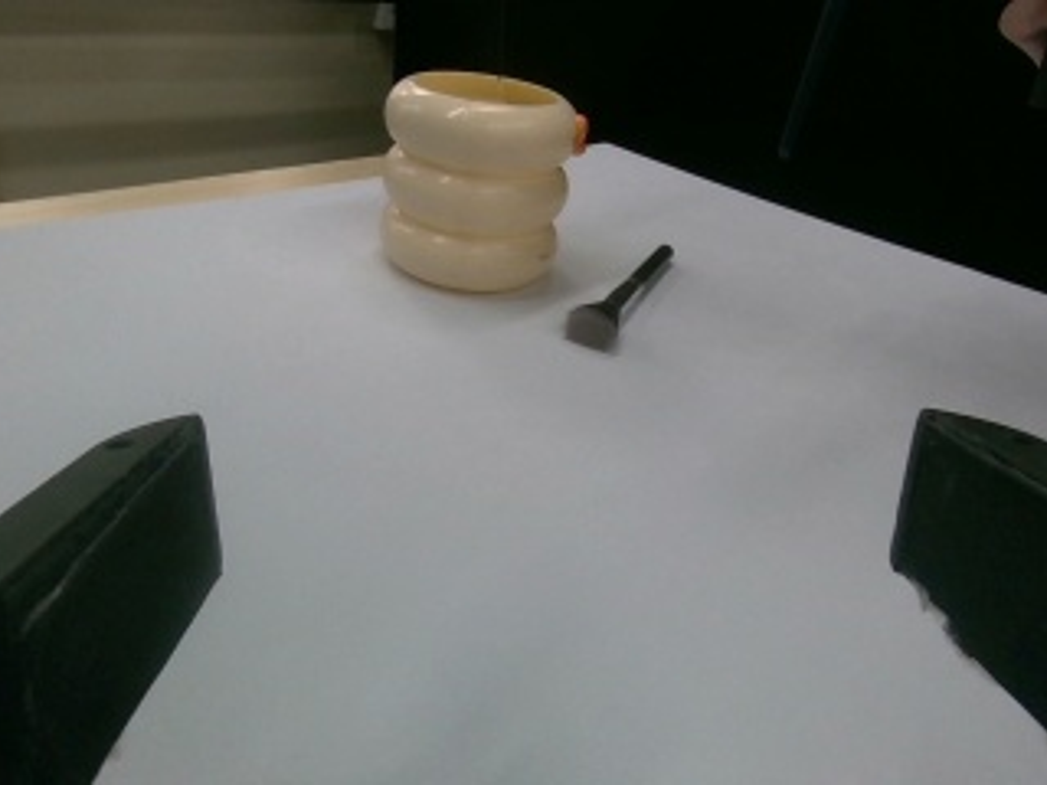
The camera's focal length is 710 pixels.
From this photo, how wide is the cream ribbed holder? I'd say 9.7 centimetres.
Distance from the black-handled makeup brush at x=597, y=318 to the cream ribbed holder at x=485, y=132? Looks like 10.4 centimetres.
